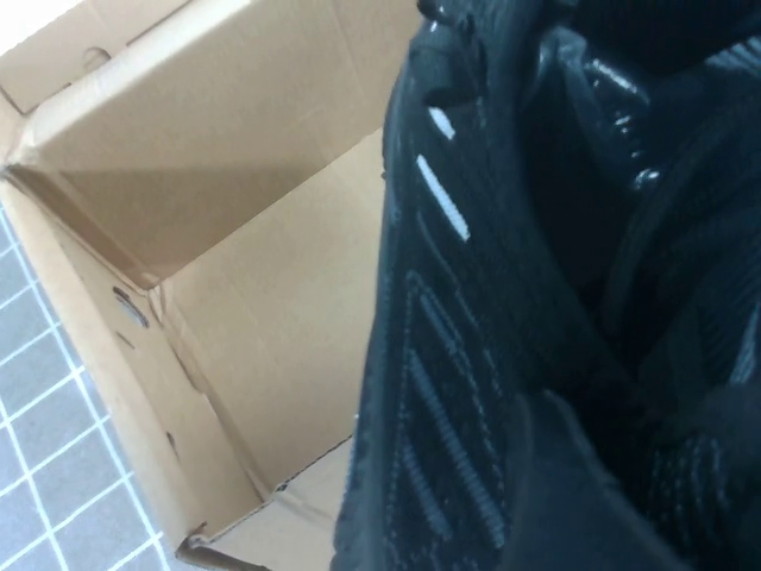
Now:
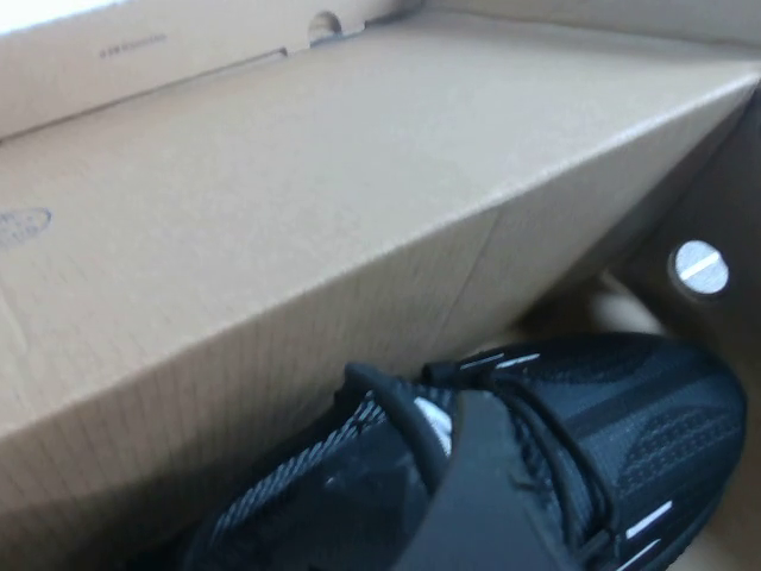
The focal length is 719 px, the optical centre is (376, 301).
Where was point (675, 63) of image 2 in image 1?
out of view
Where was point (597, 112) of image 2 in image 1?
out of view
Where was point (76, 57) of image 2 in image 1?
out of view
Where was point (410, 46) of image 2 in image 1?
out of view
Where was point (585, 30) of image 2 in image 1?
out of view
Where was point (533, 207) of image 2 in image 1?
out of view
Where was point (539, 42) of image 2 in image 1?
out of view
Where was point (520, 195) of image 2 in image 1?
out of view
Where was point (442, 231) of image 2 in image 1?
out of view
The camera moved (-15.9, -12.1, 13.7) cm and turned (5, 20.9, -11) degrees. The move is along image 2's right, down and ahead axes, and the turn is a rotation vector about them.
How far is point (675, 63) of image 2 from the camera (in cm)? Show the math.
Same point in image 1: out of view, so can't triangulate
Depth by eye ≈ 26.8 cm
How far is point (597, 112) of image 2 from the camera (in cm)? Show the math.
Same point in image 1: out of view, so can't triangulate
Depth by eye ≈ 23.9 cm
